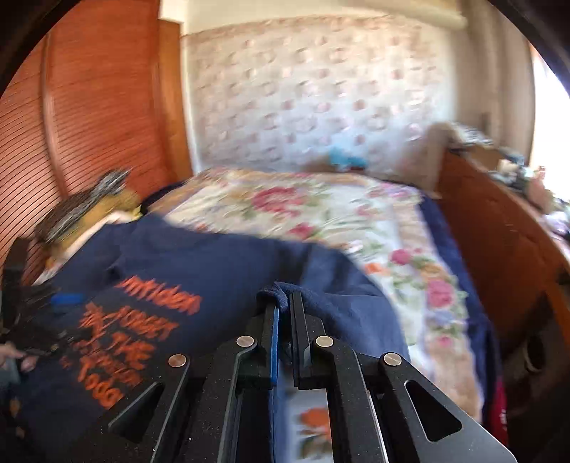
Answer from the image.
Length of the straight line joining the bed seen at (320,213) and pixel (457,295)?
[a] 57.9 cm [b] 172.3 cm [c] 99.9 cm [d] 33.6 cm
[a] 57.9 cm
How far apart are pixel (454,266) and pixel (222,175) in real space, point to point?
[a] 123.5 cm [b] 391.3 cm [c] 219.8 cm
[a] 123.5 cm
the depth at pixel (119,110)?
[a] 70.7 cm [b] 46.2 cm
[a] 70.7 cm
Which is farther from the spot the photo was taken from, pixel (393,154) or the bed seen at (320,213)?
[a] the bed seen at (320,213) [b] pixel (393,154)
[b] pixel (393,154)
How far back from the lens is pixel (359,115)?
[a] 307.5 cm [b] 106.0 cm [c] 151.2 cm [d] 215.6 cm
[c] 151.2 cm
Can you tell how much farther the camera is from pixel (185,116) than from pixel (457,295)?
[a] 223.6 cm [b] 130.7 cm
[b] 130.7 cm
How much distance separates the camera from pixel (222,175)?
[a] 122.5 cm [b] 233.6 cm [c] 445.6 cm
[a] 122.5 cm
How far does the camera sit from pixel (454,266)?
[a] 552.7 cm [b] 124.7 cm [c] 59.2 cm [d] 262.6 cm
[c] 59.2 cm
